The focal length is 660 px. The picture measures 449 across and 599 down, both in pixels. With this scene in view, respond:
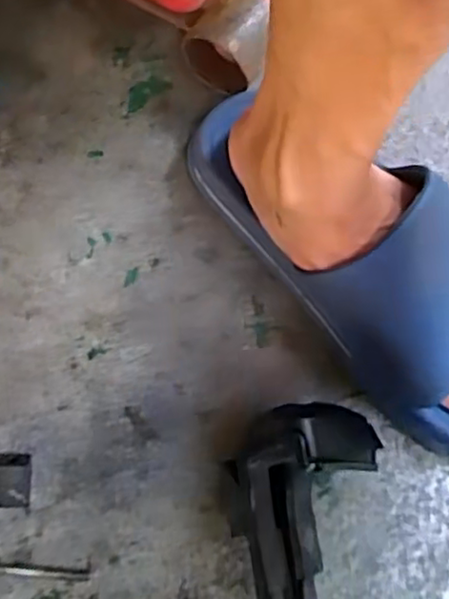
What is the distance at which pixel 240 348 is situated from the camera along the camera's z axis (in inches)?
17.60

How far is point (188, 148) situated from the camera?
479 mm

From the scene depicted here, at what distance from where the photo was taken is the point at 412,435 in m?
0.428

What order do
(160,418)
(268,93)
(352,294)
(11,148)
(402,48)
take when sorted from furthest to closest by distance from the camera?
(11,148) > (160,418) > (352,294) > (268,93) > (402,48)

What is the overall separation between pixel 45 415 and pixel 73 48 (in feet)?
0.926

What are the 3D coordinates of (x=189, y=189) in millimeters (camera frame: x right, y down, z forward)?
(-25, -80, 473)

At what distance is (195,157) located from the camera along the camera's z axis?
0.459 meters

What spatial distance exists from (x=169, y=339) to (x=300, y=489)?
4.80 inches

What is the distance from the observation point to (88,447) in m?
0.426

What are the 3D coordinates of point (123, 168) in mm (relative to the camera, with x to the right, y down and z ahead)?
(-74, -96, 477)

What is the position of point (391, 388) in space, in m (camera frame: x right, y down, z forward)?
(0.096, 0.050, 0.408)

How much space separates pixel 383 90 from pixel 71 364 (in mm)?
264

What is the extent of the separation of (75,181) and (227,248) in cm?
12.2

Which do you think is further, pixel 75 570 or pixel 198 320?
pixel 198 320

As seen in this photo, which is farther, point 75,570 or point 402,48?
point 75,570

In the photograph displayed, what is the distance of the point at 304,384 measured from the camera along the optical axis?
0.438m

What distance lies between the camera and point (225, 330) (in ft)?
1.478

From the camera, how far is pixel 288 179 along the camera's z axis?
356 millimetres

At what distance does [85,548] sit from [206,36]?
1.115 ft

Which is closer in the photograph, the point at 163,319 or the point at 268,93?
the point at 268,93

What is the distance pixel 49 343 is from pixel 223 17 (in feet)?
0.832

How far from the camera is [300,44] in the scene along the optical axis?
0.271 metres

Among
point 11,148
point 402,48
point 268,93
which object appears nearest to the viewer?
point 402,48
